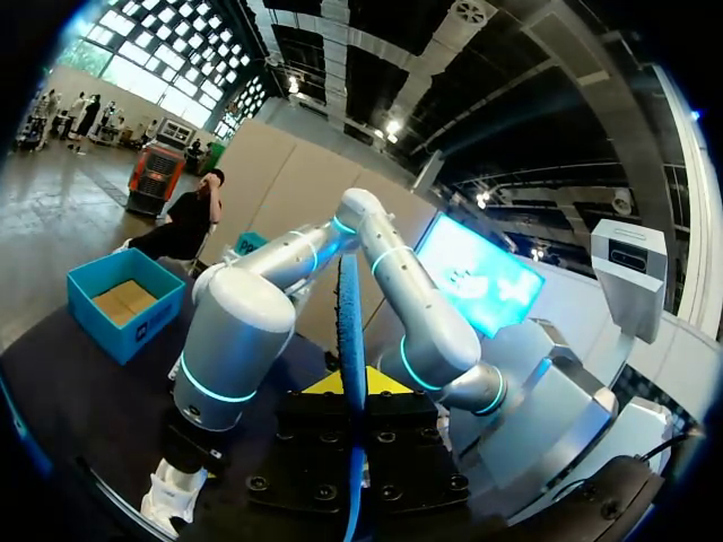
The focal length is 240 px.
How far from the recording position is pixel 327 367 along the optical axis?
3.430 feet

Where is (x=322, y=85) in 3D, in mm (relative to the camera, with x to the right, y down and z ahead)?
(-1011, -5211, 4900)

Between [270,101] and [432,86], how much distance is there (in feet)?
16.626

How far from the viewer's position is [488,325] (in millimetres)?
1659

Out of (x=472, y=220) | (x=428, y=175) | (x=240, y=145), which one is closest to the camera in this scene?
(x=240, y=145)

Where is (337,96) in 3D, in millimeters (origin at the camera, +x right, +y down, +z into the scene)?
(-593, -4748, 4966)

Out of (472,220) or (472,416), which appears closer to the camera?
(472,416)

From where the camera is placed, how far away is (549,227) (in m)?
4.638

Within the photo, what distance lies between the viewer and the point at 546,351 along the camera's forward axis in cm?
36.3

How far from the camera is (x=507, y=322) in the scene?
1.564 metres

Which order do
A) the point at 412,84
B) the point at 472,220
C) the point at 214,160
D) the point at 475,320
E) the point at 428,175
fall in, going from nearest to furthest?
the point at 475,320
the point at 412,84
the point at 214,160
the point at 428,175
the point at 472,220

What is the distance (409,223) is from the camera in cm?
212.7

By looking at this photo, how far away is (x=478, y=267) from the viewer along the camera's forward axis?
5.642ft

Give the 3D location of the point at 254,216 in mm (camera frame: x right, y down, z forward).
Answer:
(-1061, -612, 2199)

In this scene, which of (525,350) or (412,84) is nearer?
(525,350)

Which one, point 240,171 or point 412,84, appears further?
point 412,84

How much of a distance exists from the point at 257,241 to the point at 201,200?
694mm

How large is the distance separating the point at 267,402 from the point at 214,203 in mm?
1784

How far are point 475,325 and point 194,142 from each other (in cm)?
604.6

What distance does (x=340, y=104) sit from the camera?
5265 mm

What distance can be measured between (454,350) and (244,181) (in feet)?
8.213

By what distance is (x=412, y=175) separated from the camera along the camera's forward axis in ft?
20.915

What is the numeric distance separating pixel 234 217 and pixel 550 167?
5297 millimetres
